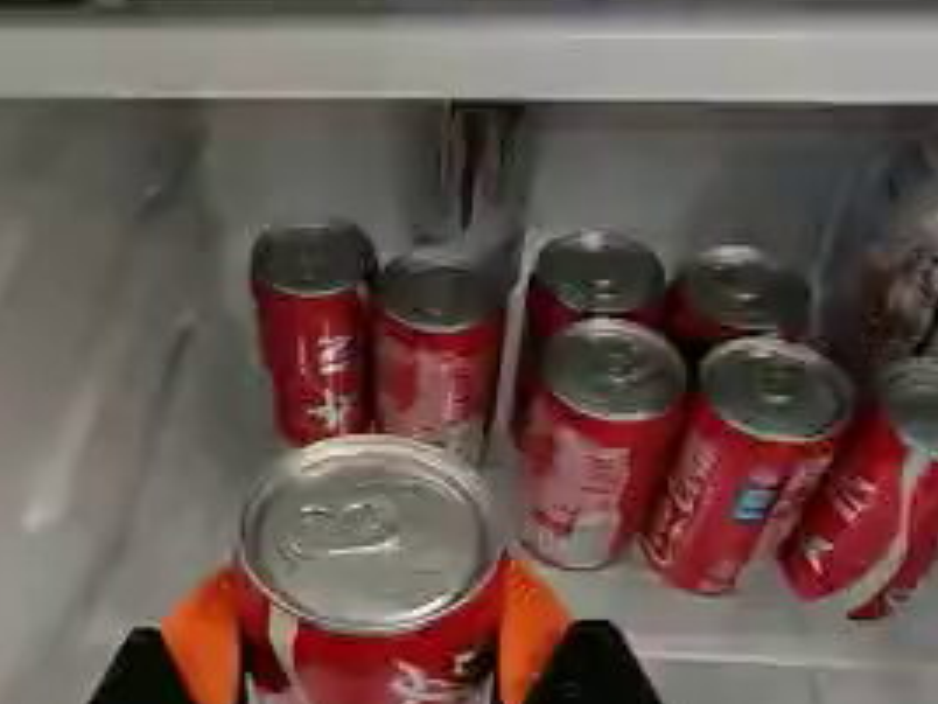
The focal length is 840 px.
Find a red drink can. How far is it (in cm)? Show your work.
Position in the image: (365, 541)
Edge pixels: (246, 651), (491, 651)
Size in the image = 491 − 246 = 245 px
Real size ≈ 4.2 cm
Depth = focal length × real size / size in the image = 840 × 4.2 / 245 = 14.4 cm
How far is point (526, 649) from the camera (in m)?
0.145
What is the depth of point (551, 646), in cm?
14.3
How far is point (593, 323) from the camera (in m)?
0.327
